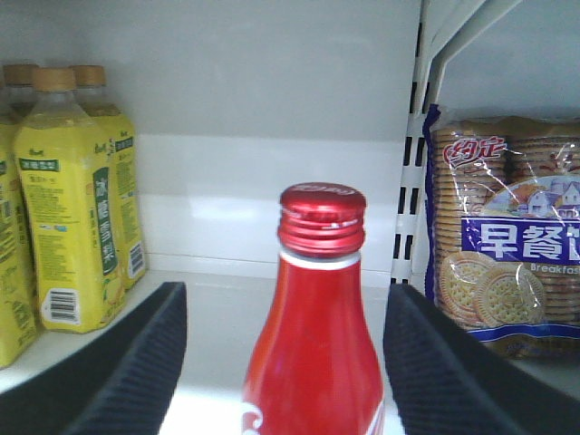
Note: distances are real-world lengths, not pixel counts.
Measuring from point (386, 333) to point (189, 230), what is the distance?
0.380 m

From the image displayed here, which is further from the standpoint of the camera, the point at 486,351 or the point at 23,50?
the point at 23,50

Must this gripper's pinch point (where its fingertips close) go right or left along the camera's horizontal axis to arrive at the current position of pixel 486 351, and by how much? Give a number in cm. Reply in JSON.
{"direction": "right", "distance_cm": 3.7}

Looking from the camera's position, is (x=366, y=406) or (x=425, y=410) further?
(x=366, y=406)

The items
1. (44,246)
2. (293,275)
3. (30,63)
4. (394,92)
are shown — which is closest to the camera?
(293,275)

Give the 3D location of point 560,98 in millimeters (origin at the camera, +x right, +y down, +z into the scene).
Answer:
(223, -91, 373)

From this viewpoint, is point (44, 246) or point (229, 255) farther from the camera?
point (229, 255)

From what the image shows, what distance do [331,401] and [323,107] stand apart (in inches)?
12.41

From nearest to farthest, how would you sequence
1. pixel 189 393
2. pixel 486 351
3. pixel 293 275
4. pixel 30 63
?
1. pixel 486 351
2. pixel 293 275
3. pixel 189 393
4. pixel 30 63

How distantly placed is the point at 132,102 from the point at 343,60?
0.205 meters

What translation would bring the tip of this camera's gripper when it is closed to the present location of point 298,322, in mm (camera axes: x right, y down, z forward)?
(2, 6, 18)

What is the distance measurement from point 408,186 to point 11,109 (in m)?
0.355

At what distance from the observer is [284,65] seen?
40.5 centimetres

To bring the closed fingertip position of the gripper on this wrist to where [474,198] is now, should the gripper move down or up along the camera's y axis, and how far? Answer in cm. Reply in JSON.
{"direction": "up", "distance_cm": 3.6}

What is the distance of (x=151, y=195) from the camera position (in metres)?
0.464

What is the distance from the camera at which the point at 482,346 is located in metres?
0.088

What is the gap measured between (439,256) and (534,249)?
6.7 centimetres

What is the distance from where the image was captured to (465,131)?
0.344 m

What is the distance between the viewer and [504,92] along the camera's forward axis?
0.376 metres

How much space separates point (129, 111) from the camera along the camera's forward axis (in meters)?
0.436

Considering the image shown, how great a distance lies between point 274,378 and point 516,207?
263 mm

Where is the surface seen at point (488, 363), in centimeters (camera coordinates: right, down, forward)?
(3.5, 2.8, 8.0)

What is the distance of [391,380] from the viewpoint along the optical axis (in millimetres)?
115

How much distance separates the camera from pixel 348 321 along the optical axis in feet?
0.457

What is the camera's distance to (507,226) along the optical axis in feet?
1.103

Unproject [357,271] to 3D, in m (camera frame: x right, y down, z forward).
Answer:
(0.021, 0.020, 0.141)

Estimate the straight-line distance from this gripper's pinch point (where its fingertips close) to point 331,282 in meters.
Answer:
0.019
